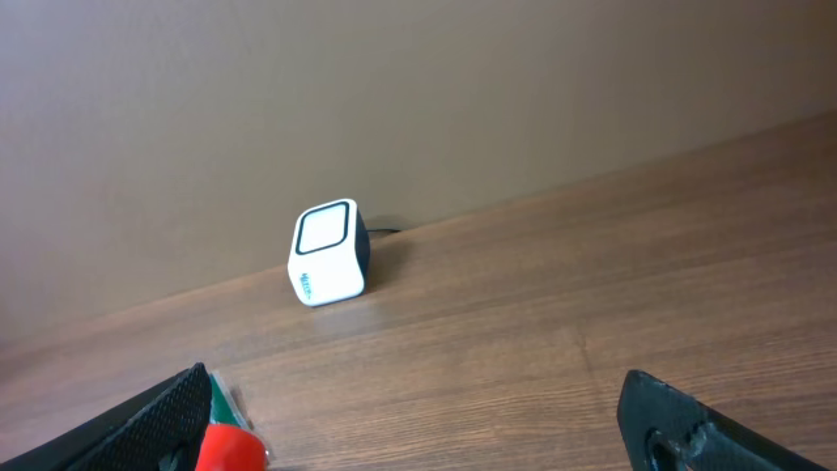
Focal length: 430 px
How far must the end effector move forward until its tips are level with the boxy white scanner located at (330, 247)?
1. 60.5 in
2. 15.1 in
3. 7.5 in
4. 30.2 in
2.
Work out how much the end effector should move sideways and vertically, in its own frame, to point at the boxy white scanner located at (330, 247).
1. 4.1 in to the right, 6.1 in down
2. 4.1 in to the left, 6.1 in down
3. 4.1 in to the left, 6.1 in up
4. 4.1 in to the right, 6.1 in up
2.
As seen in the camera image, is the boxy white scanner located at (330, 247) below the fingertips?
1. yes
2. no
2.
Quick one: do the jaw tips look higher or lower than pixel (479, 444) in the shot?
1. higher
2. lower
1.
